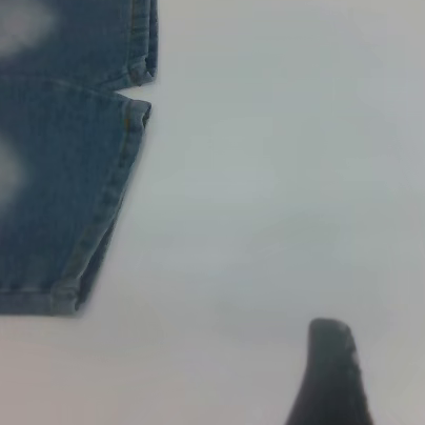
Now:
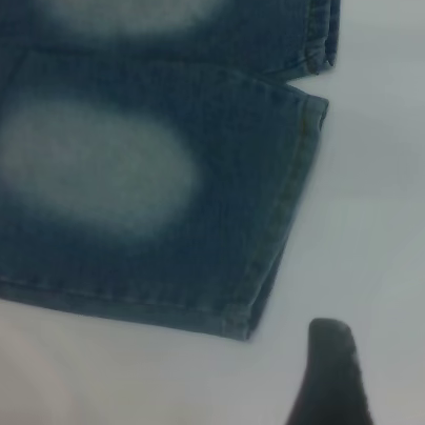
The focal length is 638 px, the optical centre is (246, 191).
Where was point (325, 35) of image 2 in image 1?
[145, 53]
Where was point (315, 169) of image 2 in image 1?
[140, 159]
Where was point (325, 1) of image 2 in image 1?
[144, 29]
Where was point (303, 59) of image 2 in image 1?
[126, 72]
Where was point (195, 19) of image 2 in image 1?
[21, 46]
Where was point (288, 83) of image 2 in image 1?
[114, 92]
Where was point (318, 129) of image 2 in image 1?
[141, 126]
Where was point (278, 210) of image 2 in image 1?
[105, 195]
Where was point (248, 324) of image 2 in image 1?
[77, 296]
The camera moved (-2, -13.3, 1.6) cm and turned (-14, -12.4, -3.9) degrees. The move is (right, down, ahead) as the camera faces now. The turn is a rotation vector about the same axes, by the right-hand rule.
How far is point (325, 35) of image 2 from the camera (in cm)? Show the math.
Match in image 1: (145, 53)
Lens distortion: small
Corrected for the turn = (145, 53) rotated by (14, 12.4, 3.9) degrees = (298, -124)
Disparity in y = -124 - 35 = -159 px
Pixels from centre = -124 - 191 = -315 px
Depth = (focal length * move down - pixels from centre * move ahead) / disparity = (638 * (-13.3) - (-315) * 1.6) / (-159) = (-8485.4 - (-504)) / (-159) = -7981.4 / (-159) = 50.2 cm
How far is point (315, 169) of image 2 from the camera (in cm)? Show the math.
Match in image 1: (140, 159)
Lens distortion: small
Corrected for the turn = (140, 159) rotated by (14, 12.4, 3.9) degrees = (286, -4)
Disparity in y = -4 - 169 = -173 px
Pixels from centre = -4 - 191 = -195 px
Depth = (focal length * move down - pixels from centre * move ahead) / disparity = (638 * (-13.3) - (-195) * 1.6) / (-173) = (-8485.4 - (-312)) / (-173) = -8173.4 / (-173) = 47.2 cm
